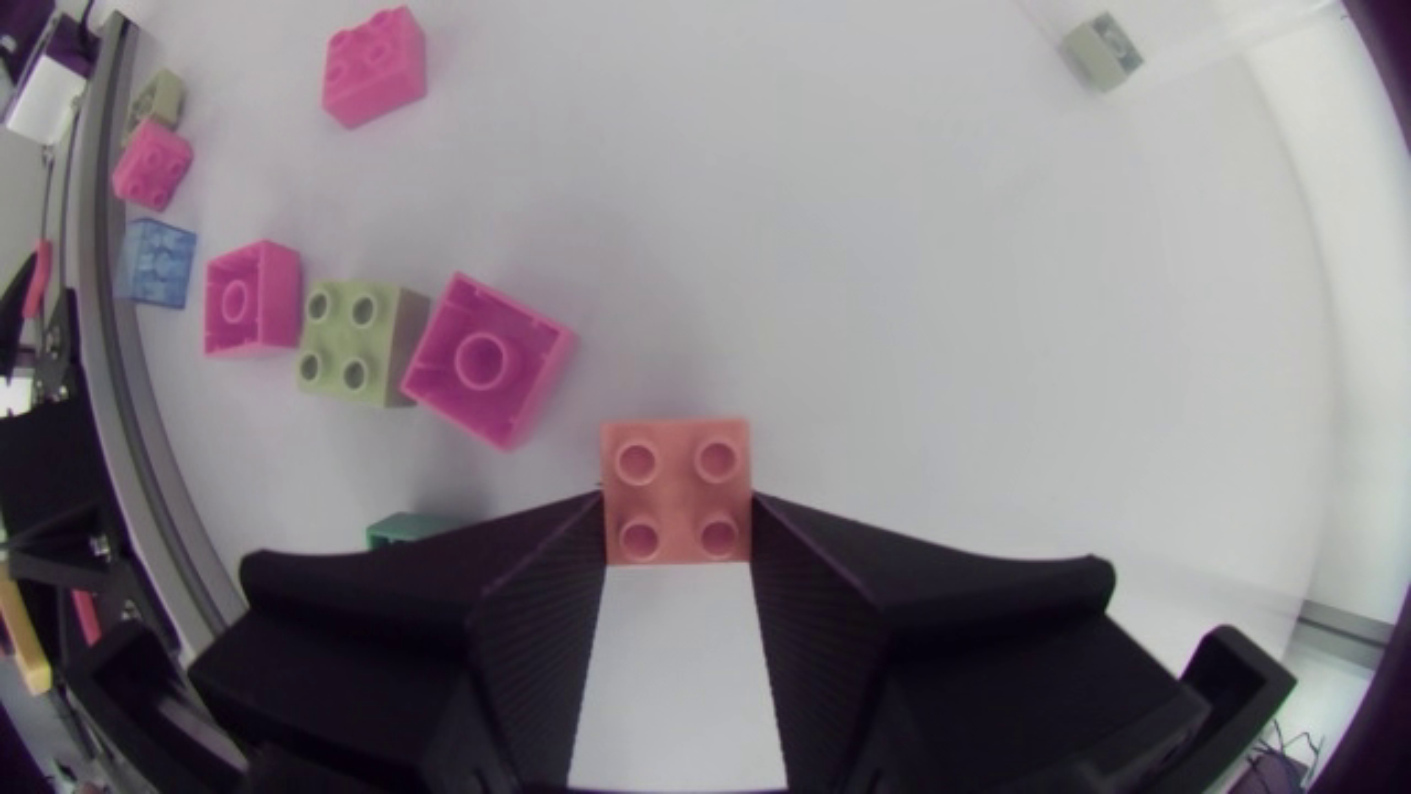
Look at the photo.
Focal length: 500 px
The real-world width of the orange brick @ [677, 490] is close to 0.03 metres.
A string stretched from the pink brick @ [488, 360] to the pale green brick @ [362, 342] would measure 0.04 metres.
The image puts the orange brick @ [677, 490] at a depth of 0.10 metres.
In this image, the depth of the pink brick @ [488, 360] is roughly 0.11 metres.
